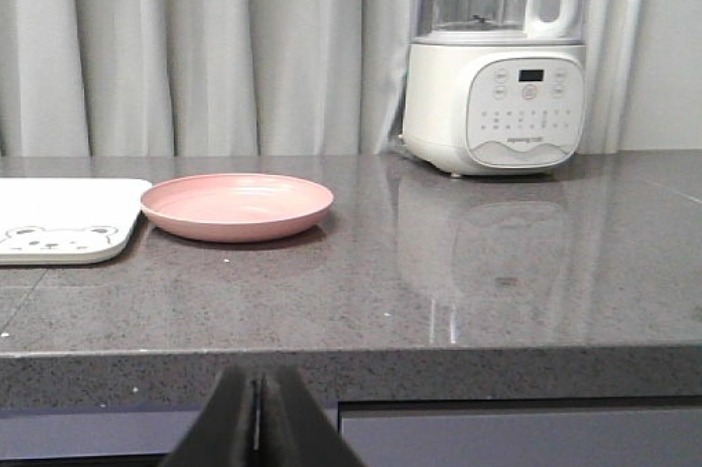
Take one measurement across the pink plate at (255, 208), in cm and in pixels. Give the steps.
True span ~ 18.0 cm
Edges: (142, 208), (330, 208)
Span in pixels = 330 - 142 = 188 px
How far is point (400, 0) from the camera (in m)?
0.990
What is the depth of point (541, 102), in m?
0.830
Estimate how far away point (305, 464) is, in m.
0.084
